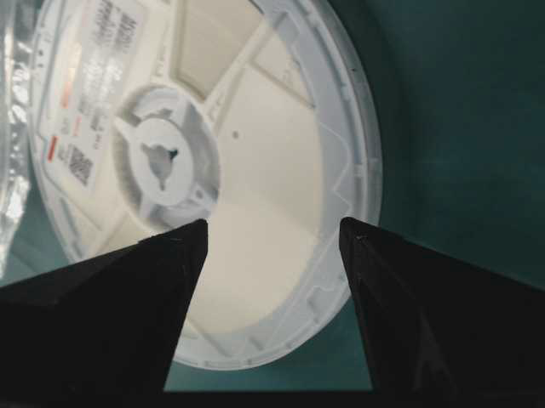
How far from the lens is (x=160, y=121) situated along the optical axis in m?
0.210

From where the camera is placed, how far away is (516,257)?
15.6cm

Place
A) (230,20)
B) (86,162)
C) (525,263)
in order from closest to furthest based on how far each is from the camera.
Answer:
(525,263) → (230,20) → (86,162)

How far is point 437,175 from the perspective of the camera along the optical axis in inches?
6.41

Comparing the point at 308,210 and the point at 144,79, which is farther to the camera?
the point at 144,79

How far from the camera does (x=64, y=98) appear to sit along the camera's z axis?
0.241m

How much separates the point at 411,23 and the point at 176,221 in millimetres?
117

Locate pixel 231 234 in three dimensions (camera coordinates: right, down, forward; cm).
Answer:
(-1.4, 0.8, 20.5)

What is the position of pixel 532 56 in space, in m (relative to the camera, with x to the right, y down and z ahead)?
(0.067, -0.040, 0.140)

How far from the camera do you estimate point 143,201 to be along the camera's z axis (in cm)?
22.9

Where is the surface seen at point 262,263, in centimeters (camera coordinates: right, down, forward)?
(-0.2, 1.9, 20.0)

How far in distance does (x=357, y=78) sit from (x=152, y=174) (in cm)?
9.5

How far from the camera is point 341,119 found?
0.167 metres

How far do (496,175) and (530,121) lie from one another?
0.67 inches

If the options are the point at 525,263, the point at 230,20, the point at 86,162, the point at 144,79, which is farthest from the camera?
the point at 86,162

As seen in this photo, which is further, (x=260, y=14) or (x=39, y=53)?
(x=39, y=53)

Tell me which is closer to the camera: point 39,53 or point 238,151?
point 238,151

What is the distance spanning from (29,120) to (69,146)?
0.029m

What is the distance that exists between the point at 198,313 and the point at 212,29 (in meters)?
0.111

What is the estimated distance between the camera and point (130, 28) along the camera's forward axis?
20.7 cm

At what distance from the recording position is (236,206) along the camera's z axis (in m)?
0.201

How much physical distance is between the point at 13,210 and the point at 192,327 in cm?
14.2

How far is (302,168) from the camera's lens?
0.180 metres
